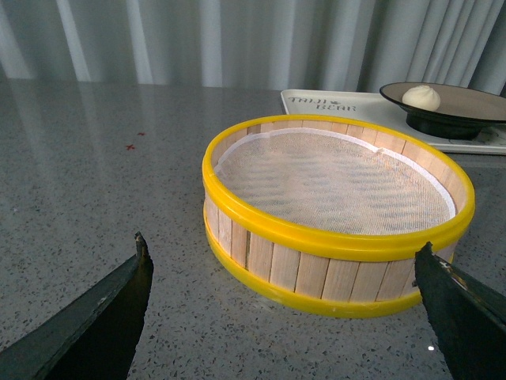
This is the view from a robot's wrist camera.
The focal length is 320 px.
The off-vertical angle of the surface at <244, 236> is 4 degrees.
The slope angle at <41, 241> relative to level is 0 degrees.
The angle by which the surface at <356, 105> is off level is 3 degrees.
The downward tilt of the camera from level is 31 degrees.
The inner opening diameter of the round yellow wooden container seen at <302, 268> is 0.211 meters.
